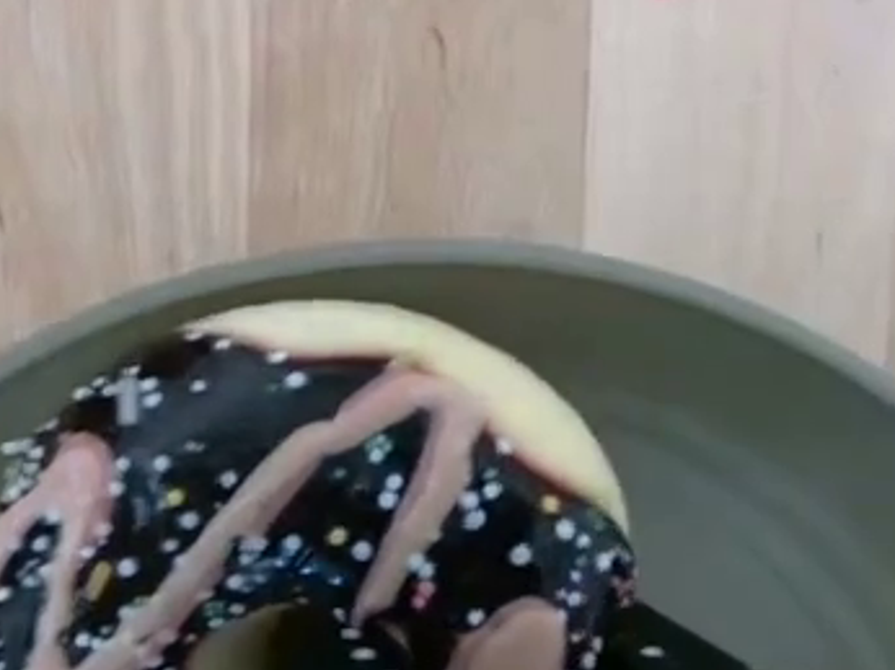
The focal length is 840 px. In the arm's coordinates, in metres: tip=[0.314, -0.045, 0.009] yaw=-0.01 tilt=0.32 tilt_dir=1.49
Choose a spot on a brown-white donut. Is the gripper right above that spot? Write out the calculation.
Brown-white donut: at (270, 508)
Going straight down, the gripper lands at: (481, 599)
Error right in the image ≈ -0.024 m
Error up in the image ≈ 0.015 m
Image right, in the arm's axes = (cos(yaw), sin(yaw)) = (cos(-0.01), sin(-0.01)) = (1.000, -0.010)
Image up, in the arm's axes = (-sin(yaw), cos(yaw)) = (0.010, 1.000)
Move = error right × image right + error up × image up = -0.024 × (1.000, -0.010) + 0.015 × (0.010, 1.000) = (-0.024, 0.015) m
New position = tip + move = (0.314, -0.045) + (-0.024, 0.015) = (0.290, -0.030) m
Distance to move = √((-0.024)² + 0.015²) = 0.028 m
Lined up (within 0.02 m)? 0.028 ≥ 0.02, so no
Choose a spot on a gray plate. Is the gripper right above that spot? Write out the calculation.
Gray plate: at (810, 508)
Going straight down, the gripper lands at: (481, 599)
Error right in the image ≈ 0.053 m
Error up in the image ≈ 0.011 m
Image right, in the arm's axes = (cos(yaw), sin(yaw)) = (cos(-0.01), sin(-0.01)) = (1.000, -0.010)
Image up, in the arm's axes = (-sin(yaw), cos(yaw)) = (0.010, 1.000)
Move = error right × image right + error up × image up = 0.053 × (1.000, -0.010) + 0.011 × (0.010, 1.000) = (0.053, 0.010) m
New position = tip + move = (0.314, -0.045) + (0.053, 0.010) = (0.367, -0.035) m
Distance to move = √(0.053² + 0.010²) = 0.054 m
Lined up (within 0.02 m)? 0.054 ≥ 0.02, so no
